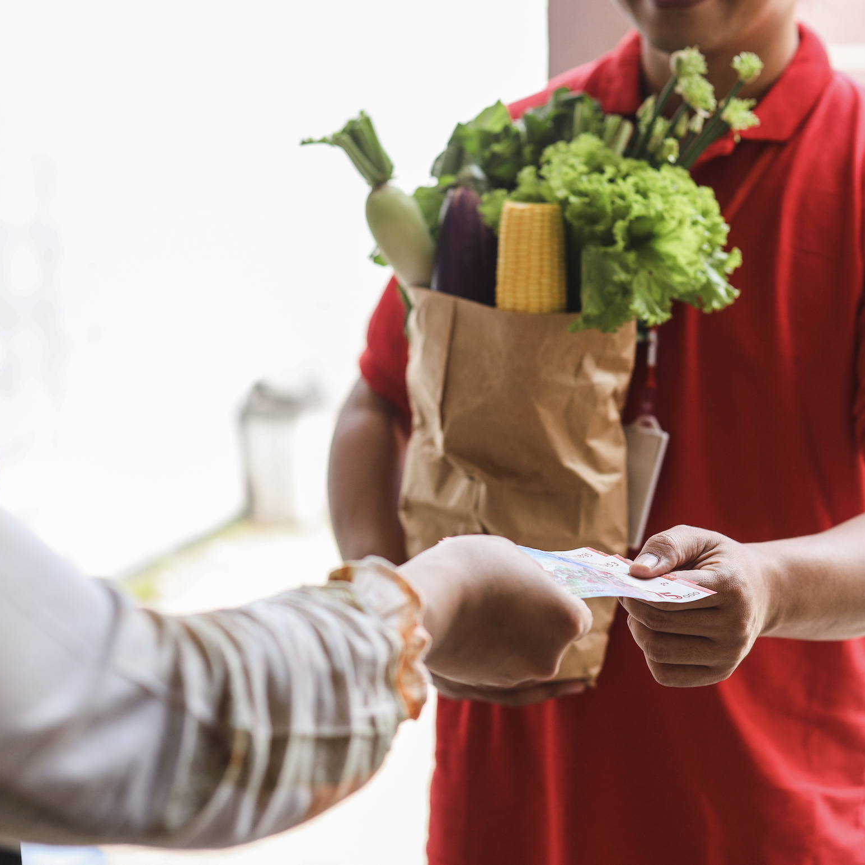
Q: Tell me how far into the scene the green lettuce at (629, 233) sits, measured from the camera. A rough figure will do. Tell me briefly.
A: The range from the camera to the green lettuce at (629, 233) is 118 cm.
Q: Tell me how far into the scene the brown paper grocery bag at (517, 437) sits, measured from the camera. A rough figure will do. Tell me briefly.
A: The range from the camera to the brown paper grocery bag at (517, 437) is 120 cm.
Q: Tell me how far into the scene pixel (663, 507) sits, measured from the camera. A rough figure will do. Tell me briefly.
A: The range from the camera to pixel (663, 507) is 128 cm.
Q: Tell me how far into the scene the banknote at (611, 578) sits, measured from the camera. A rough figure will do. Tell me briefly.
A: The range from the camera to the banknote at (611, 578) is 103 cm.
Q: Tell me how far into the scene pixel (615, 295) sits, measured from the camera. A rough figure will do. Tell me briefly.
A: The range from the camera to pixel (615, 295) is 117 cm.
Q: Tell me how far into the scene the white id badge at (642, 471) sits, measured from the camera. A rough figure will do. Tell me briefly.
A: The range from the camera to the white id badge at (642, 471) is 125 cm.
